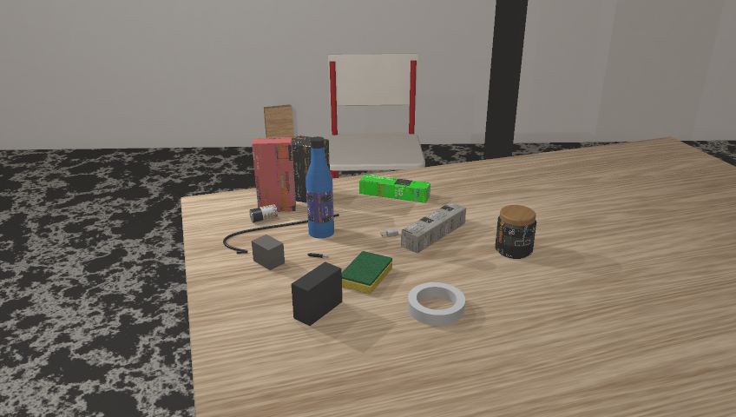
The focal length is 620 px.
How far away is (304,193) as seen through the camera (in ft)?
5.195

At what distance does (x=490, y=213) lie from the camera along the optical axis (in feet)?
5.040

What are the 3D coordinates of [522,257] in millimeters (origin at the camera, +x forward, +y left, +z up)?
(1333, -331, -105)

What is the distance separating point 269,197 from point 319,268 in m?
0.423

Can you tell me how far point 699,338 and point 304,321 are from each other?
0.703m

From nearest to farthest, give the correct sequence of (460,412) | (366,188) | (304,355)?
(460,412), (304,355), (366,188)

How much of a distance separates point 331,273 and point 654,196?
3.121ft

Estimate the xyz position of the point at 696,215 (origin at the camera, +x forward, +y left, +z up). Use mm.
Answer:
(1517, -804, -18)

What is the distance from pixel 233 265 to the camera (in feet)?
4.340

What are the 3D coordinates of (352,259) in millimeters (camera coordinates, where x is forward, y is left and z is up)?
(1343, 33, -110)

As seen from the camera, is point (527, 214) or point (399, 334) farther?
point (527, 214)

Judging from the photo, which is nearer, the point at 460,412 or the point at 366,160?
the point at 460,412

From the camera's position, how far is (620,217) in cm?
151.1

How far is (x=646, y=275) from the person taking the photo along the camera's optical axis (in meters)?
1.277

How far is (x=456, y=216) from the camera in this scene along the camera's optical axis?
1443mm

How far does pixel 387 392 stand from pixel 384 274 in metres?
0.327

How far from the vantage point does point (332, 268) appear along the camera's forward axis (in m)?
1.162

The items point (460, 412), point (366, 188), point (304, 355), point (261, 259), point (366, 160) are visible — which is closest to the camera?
point (460, 412)

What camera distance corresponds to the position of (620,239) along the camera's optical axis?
141.5cm

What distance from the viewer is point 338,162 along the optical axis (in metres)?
2.735

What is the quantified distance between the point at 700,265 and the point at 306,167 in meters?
0.916

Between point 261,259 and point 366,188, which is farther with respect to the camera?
point 366,188

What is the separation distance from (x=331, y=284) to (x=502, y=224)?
1.336ft
